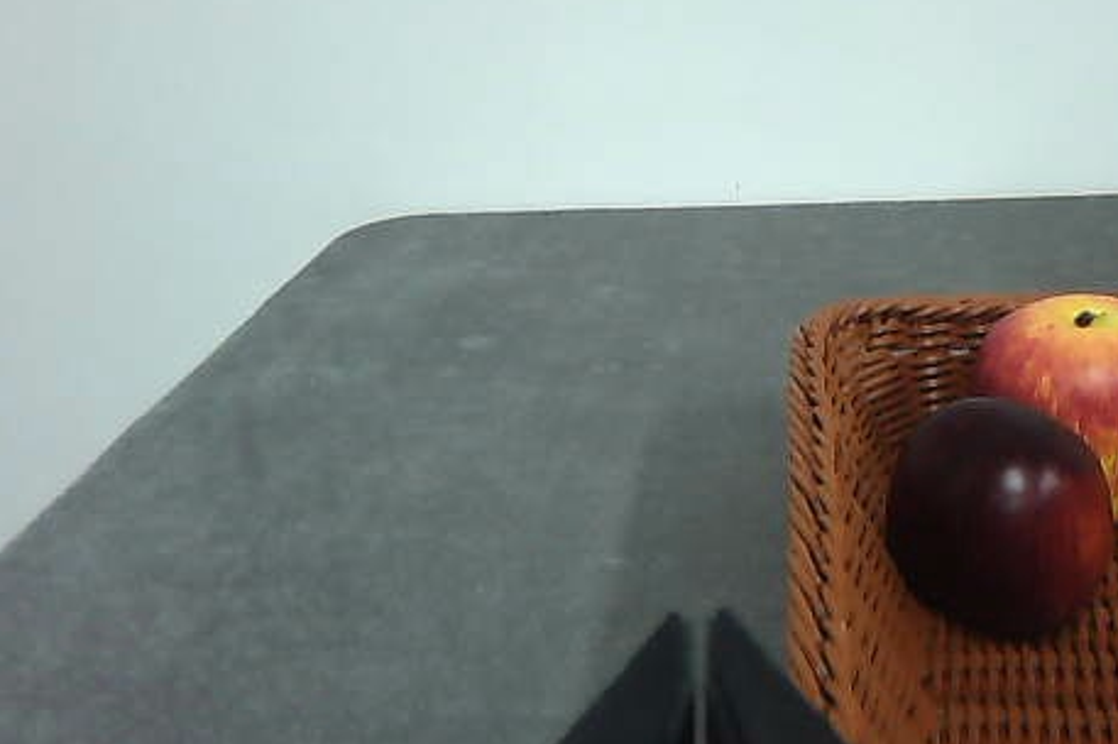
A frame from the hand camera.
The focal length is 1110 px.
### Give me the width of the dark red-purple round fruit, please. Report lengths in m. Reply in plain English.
The real width of the dark red-purple round fruit is roughly 0.06 m.

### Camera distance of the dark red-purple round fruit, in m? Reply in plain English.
The z-distance from the camera to the dark red-purple round fruit is 0.30 m.

